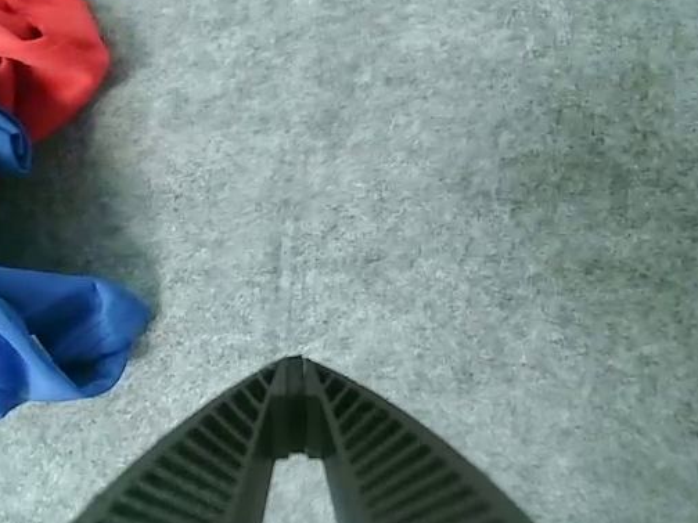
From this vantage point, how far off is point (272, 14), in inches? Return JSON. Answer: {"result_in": 11.2}
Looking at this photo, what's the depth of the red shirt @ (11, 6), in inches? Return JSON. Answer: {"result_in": 10.8}
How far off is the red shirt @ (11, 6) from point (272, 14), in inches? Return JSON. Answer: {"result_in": 4.5}
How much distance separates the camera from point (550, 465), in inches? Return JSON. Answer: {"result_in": 10.4}
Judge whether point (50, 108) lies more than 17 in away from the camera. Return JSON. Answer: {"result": false}
